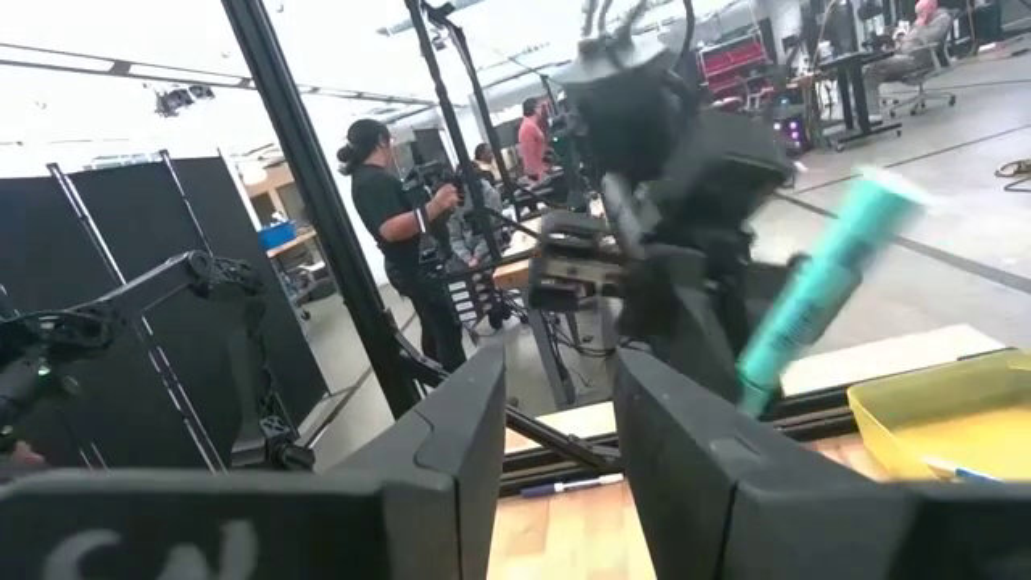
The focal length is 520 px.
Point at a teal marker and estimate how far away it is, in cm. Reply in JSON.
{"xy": [886, 200], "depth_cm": 17.1}
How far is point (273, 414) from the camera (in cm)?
76.0
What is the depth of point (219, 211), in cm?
286.0
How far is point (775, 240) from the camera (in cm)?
361.5
